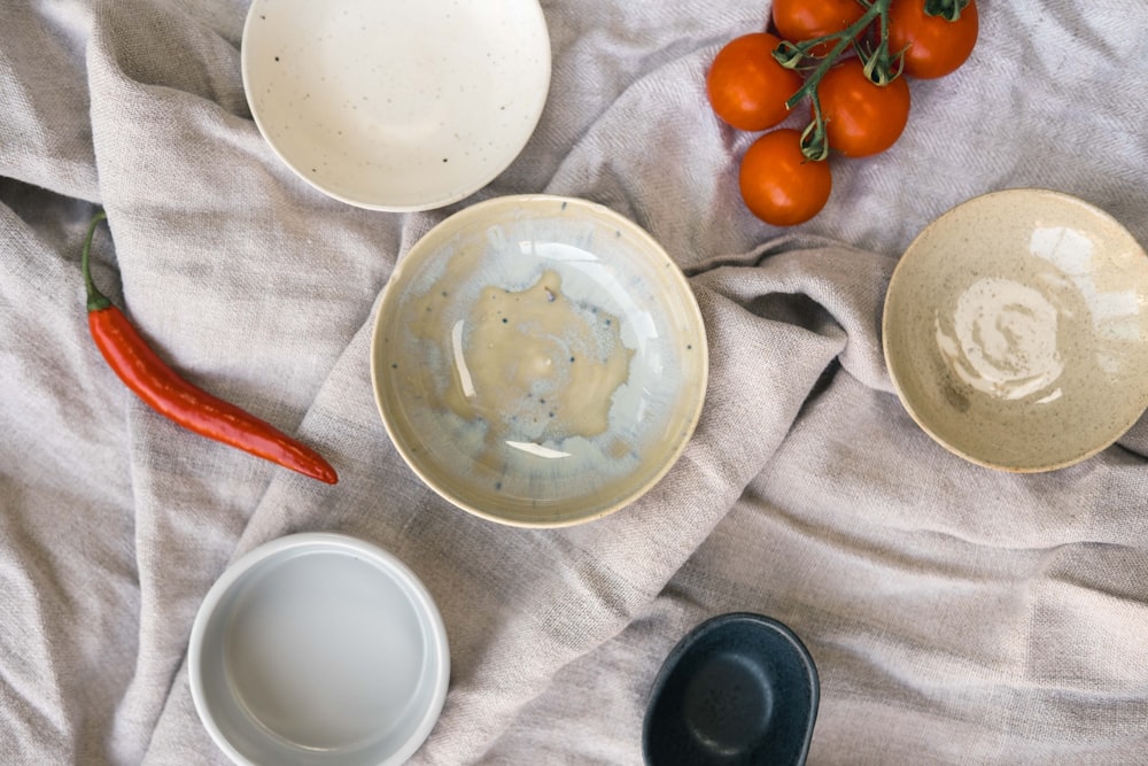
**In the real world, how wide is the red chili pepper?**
~1.4 centimeters.

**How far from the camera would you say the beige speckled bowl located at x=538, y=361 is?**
~51.9 centimeters.

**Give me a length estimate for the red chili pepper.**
~11.5 centimeters.

